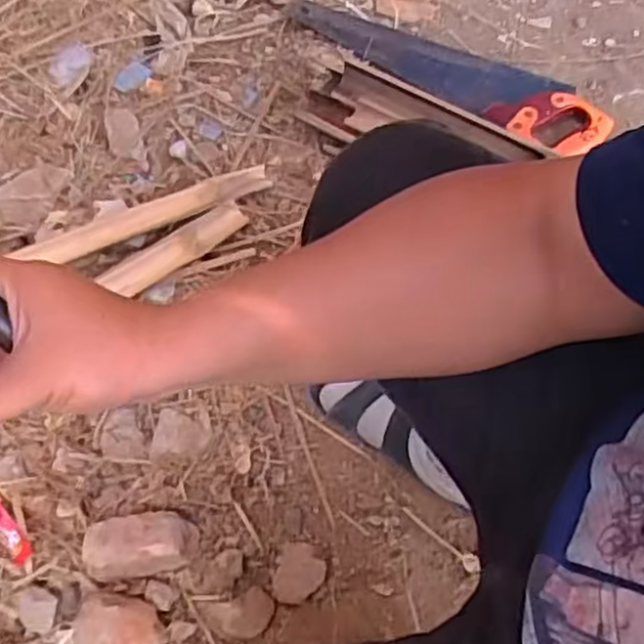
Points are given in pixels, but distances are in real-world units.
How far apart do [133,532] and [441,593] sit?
33.5cm

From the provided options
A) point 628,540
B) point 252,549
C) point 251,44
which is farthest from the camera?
point 251,44

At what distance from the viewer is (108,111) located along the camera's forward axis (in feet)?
3.435

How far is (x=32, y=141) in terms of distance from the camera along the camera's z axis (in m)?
1.024

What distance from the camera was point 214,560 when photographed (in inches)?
32.01

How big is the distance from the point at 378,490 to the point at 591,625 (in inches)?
20.22

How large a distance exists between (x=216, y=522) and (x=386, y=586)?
0.197m

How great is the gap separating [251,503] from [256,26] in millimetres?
777

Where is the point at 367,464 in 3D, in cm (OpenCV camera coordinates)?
(5.5, 16.6, 87.9)

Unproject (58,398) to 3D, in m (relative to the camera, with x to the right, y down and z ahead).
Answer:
(-0.134, 0.038, 0.385)

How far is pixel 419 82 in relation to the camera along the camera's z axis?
1.089 meters

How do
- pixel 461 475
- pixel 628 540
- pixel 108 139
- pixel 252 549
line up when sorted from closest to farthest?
pixel 628 540, pixel 461 475, pixel 252 549, pixel 108 139

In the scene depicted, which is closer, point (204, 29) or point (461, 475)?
point (461, 475)

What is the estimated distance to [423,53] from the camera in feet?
3.722

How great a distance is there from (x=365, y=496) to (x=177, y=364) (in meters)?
0.509

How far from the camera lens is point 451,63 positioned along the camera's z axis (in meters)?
1.128

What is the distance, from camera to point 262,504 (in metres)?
0.843

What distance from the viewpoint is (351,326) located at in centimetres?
41.2

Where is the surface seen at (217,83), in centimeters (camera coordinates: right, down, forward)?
(-16.0, -36.5, 110.3)

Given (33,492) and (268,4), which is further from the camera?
(268,4)

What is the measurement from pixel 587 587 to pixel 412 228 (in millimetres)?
203

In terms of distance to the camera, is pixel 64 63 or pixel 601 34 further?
pixel 601 34

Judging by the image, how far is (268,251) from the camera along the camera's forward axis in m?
0.980
